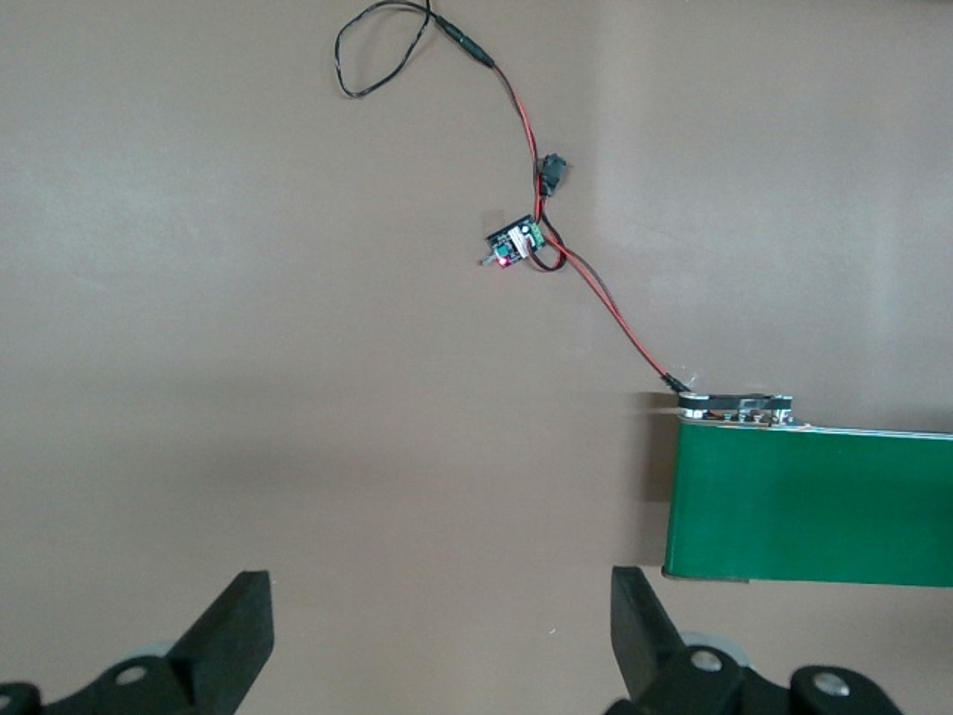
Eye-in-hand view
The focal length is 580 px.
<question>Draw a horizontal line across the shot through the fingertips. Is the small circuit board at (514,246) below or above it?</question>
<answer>The small circuit board at (514,246) appears above the fingertips in the shot.</answer>
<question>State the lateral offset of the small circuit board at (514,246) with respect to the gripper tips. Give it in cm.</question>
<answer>That's 4.2 cm to the right.</answer>
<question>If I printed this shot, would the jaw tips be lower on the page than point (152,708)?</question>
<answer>No.</answer>
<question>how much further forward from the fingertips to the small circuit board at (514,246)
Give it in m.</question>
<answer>0.417 m along the approach axis.</answer>
